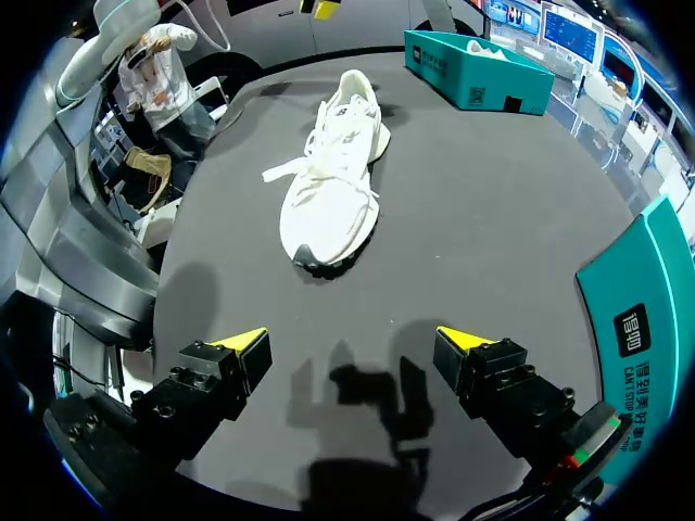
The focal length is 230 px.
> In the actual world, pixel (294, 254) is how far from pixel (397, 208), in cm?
approx. 14.1 centimeters
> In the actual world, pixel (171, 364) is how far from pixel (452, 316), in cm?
approx. 36.1 centimeters
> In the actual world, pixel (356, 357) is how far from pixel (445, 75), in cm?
approx. 57.7 centimeters
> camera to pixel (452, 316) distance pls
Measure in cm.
approx. 21.0 centimeters
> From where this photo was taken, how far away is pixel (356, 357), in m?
approx. 0.205 meters
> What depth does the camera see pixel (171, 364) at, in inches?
approx. 8.4 inches
